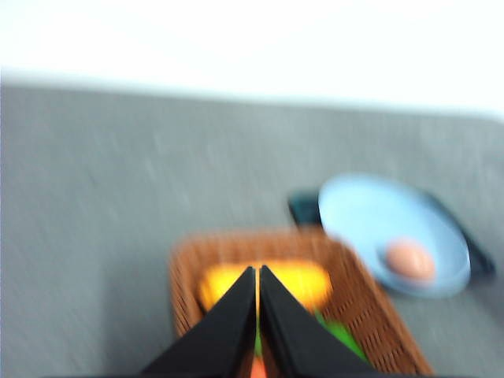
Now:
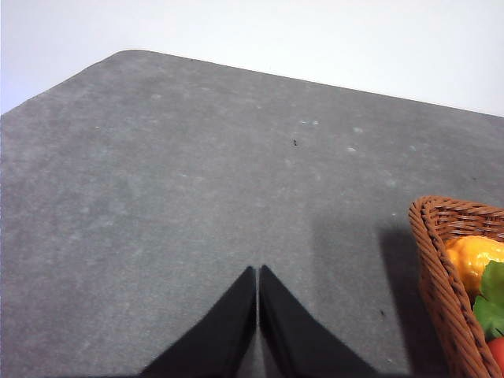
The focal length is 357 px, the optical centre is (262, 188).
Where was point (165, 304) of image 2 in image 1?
out of view
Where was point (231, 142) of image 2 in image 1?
[12, 190]
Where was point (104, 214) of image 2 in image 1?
out of view
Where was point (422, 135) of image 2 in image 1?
[221, 134]
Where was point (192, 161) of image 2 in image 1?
out of view
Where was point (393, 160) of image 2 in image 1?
[190, 171]
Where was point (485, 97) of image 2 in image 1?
[277, 82]
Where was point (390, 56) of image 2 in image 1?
[186, 54]
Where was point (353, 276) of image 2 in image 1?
[136, 316]
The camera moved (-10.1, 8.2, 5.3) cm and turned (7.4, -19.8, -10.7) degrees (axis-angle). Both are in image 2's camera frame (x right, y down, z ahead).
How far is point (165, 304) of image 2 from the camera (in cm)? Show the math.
Same point in image 1: out of view, so can't triangulate
Depth ≈ 25.0 cm
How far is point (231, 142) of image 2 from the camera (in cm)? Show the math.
Same point in image 1: (12, 190)
Lens distortion: small
With the camera's turn undone = (12, 190) rotated by (-7.4, 19.8, 10.7) degrees = (164, 204)
Parallax in x = 164 − 231 = -67 px
Pixels from centre = 164 − 262 = -98 px
Depth = (focal length × move right − pixels from centre × move ahead) / parallax = (357 × (-10.1) − (-98) × 5.3) / (-67) = (-3605.7 − (-519.4)) / (-67) = -3086.3 / (-67) = 46.1 cm
